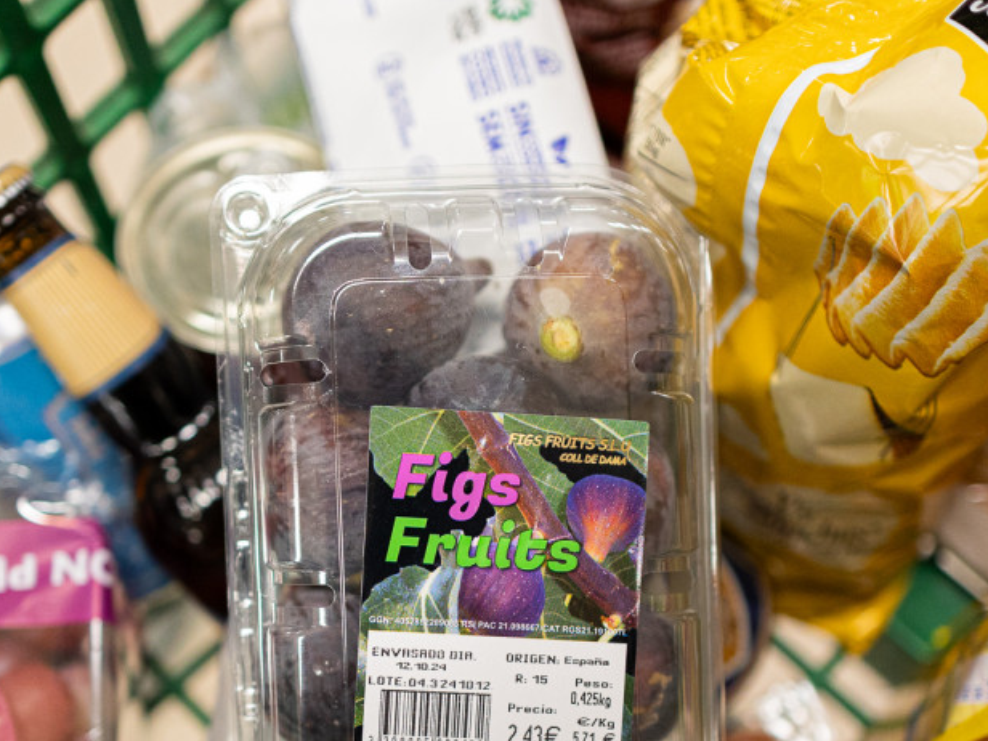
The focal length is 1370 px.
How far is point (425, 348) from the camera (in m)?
0.328
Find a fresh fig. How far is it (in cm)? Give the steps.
Location: (382, 308)
Endpoints: (287, 324), (481, 284)
Apparent size = sqrt((481 - 287)^2 + (324 - 284)^2) = 198 px
Actual size: about 4.8 cm
Depth = focal length * actual size / apparent size = 1370 * 4.8 / 198 = 33.2 cm
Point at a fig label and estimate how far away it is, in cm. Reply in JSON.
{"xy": [501, 595], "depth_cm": 31.2}
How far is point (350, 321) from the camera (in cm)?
32.8
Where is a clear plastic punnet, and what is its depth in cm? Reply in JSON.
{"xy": [469, 576], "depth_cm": 31.2}
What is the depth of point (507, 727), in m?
0.310
